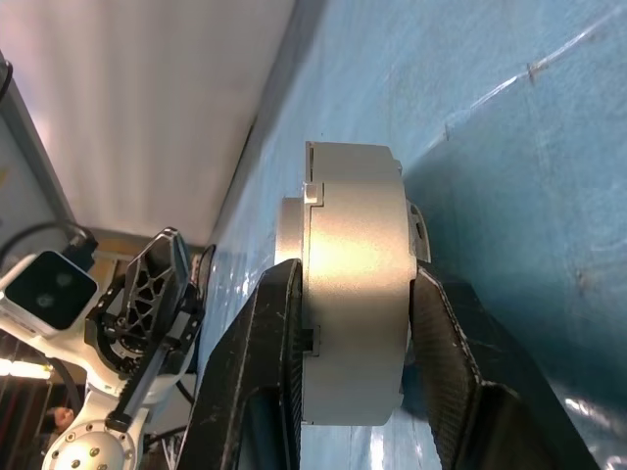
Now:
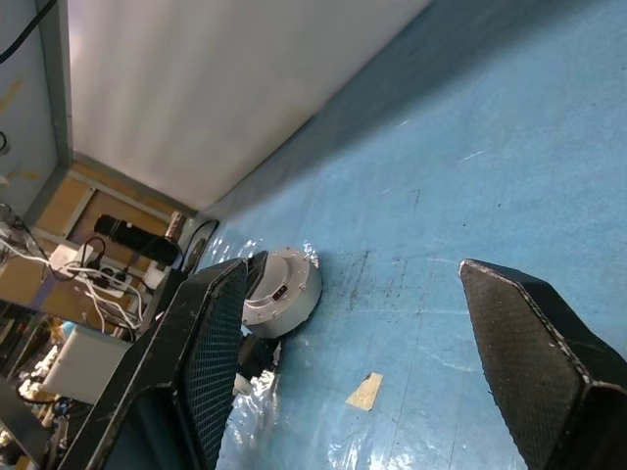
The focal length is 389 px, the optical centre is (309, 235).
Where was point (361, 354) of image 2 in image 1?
hidden
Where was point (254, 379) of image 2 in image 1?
hidden
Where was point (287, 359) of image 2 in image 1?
hidden
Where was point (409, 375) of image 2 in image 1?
hidden
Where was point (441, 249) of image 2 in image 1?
hidden
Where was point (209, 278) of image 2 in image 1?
on the gripper
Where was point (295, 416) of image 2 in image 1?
hidden
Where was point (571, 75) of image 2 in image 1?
out of view
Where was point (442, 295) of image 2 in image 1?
hidden
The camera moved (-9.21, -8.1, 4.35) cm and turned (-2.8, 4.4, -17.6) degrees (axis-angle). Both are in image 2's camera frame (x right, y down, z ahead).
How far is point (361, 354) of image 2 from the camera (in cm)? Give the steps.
In image 1: hidden, so can't triangulate
Estimated depth ≈ 28.1 cm
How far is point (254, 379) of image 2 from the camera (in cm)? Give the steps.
In image 1: hidden, so can't triangulate
Estimated depth ≈ 40.2 cm
